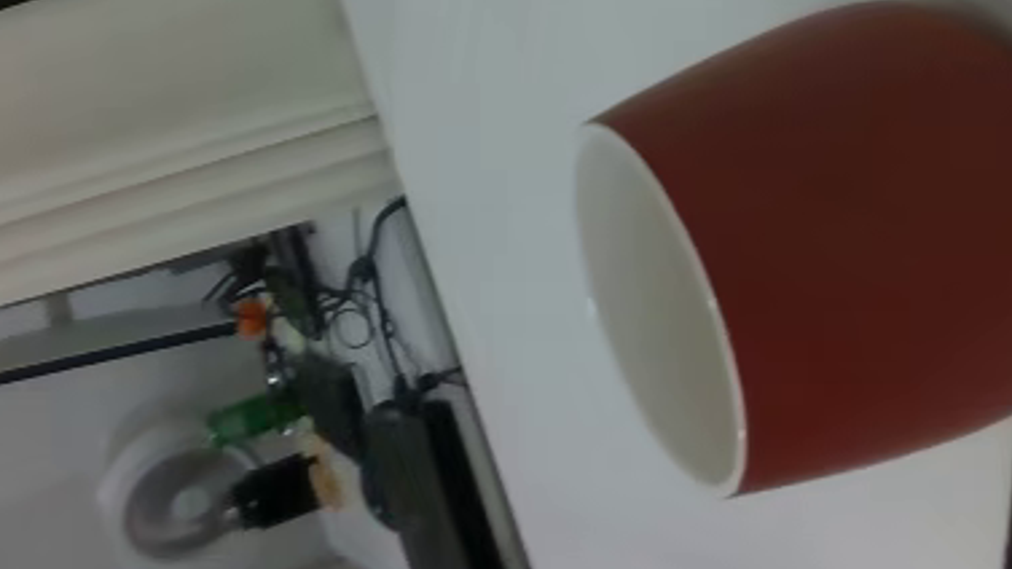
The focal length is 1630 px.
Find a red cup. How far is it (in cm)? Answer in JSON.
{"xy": [844, 221], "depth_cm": 30.4}
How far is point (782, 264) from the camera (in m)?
0.298
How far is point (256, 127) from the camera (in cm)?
91.3
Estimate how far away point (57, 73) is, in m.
0.895
